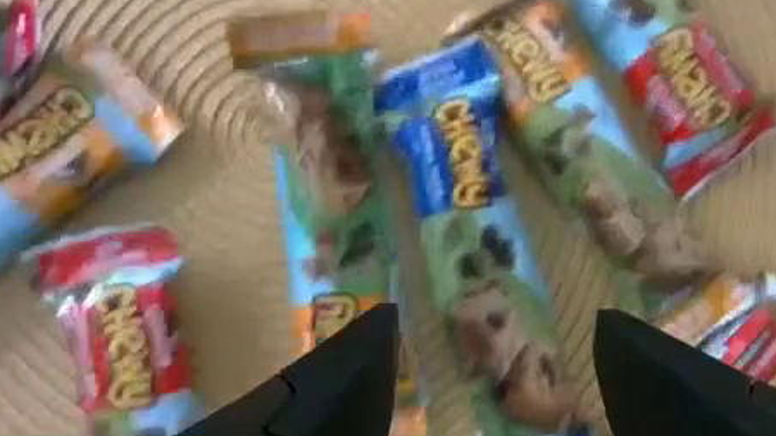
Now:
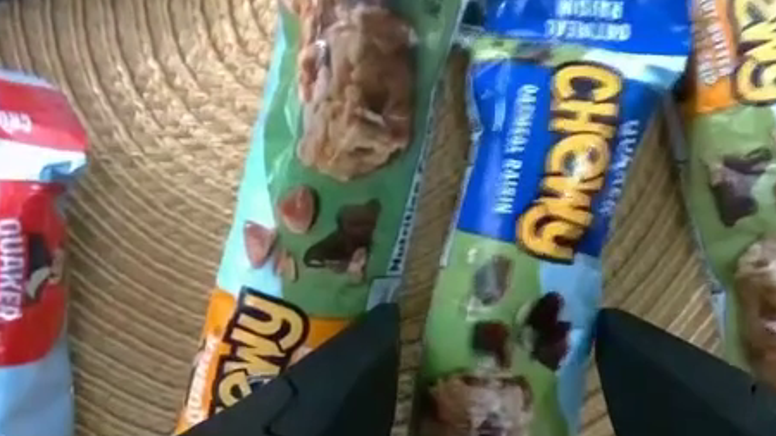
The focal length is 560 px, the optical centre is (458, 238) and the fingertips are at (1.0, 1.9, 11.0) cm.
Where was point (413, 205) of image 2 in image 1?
[389, 220]
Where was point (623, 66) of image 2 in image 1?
[468, 91]
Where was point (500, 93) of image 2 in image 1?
[411, 135]
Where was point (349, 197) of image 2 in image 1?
[351, 224]
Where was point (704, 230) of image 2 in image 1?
[552, 184]
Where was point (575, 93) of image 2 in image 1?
[449, 117]
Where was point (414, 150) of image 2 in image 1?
[377, 189]
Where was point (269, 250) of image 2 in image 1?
[319, 268]
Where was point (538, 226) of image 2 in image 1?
[463, 193]
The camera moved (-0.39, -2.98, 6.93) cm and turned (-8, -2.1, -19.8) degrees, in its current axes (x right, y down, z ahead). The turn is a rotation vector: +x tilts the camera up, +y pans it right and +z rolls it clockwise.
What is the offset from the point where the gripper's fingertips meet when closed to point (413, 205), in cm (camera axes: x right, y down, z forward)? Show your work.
Same point in image 1: (389, 220)
Lens distortion: small
With the camera's turn undone = (389, 220) rotated by (8, 2.1, 19.8) degrees = (432, 123)
Disparity in y = 123 - 205 = -82 px
Pixels from centre = 123 - 238 = -115 px
Depth = (focal length * move down - pixels from centre * move ahead) / disparity = (560 * (-2.98) - (-115) * 6.93) / (-82) = (-1668.8 - (-796.95)) / (-82) = -871.85 / (-82) = 10.6 cm
Right of the camera = (x - centre x) * depth / focal length = (413 - 458) * 10.6 / 560 = -0.9 cm
Down from the camera = (y - centre y) * depth / focal length = (205 - 238) * 10.6 / 560 = -0.6 cm
Offset = (right, down, depth) - fingertips = (-0.9, -0.6, 10.6) - (1.0, 1.9, 11.0) = (-1.9, -2.5, -0.4) cm
Between the fingers? no
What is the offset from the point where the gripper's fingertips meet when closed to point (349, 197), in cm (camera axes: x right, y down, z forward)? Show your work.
Same point in image 1: (351, 224)
Lens distortion: small
With the camera's turn undone = (351, 224) rotated by (8, 2.1, 19.8) degrees = (395, 114)
Disparity in y = 114 - 197 = -83 px
Pixels from centre = 114 - 238 = -124 px
Depth = (focal length * move down - pixels from centre * move ahead) / disparity = (560 * (-2.98) - (-124) * 6.93) / (-83) = (-1668.8 - (-859.32)) / (-83) = -809.48 / (-83) = 9.8 cm
Right of the camera = (x - centre x) * depth / focal length = (349 - 458) * 9.8 / 560 = -1.9 cm
Down from the camera = (y - centre y) * depth / focal length = (197 - 238) * 9.8 / 560 = -0.7 cm
Offset = (right, down, depth) - fingertips = (-1.9, -0.7, 9.8) - (1.0, 1.9, 11.0) = (-2.9, -2.6, -1.2) cm
Between the fingers? no
